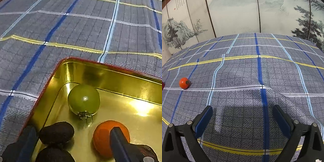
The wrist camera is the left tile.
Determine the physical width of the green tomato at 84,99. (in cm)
Probably around 3.6 centimeters.
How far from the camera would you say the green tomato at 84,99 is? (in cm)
Around 15.9 centimeters.
